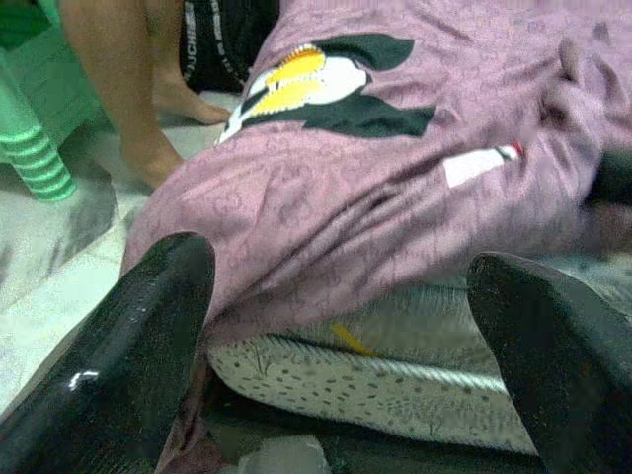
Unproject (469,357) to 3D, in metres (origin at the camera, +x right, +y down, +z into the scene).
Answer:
(0.094, 0.077, 0.248)

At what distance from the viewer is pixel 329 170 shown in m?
0.212

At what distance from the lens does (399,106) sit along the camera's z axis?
327 millimetres

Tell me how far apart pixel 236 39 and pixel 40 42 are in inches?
18.28

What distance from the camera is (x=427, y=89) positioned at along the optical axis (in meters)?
0.347

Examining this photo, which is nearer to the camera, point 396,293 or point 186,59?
point 396,293

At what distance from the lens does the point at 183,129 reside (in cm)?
105.2

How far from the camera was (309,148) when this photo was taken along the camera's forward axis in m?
0.265

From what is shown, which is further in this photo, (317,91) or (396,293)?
(317,91)

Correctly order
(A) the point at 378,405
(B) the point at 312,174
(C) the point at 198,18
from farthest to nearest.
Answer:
(C) the point at 198,18 > (A) the point at 378,405 > (B) the point at 312,174

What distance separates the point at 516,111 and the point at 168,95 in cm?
90.5

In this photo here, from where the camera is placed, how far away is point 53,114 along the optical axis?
0.831 metres

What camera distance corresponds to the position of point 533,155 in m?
0.191

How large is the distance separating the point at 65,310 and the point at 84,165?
405mm

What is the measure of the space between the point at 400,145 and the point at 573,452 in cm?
22.6

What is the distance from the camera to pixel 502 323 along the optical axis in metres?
0.088

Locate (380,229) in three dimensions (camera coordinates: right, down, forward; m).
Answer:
(0.029, -0.002, 0.187)

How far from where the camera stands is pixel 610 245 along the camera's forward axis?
0.767 ft

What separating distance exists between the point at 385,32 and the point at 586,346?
17.86 inches

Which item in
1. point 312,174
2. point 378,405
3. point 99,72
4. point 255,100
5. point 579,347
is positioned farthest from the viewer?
point 99,72

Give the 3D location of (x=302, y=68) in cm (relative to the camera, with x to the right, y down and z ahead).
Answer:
(-1.5, -15.9, 38.5)

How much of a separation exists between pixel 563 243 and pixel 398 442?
246mm

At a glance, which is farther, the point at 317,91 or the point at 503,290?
the point at 317,91
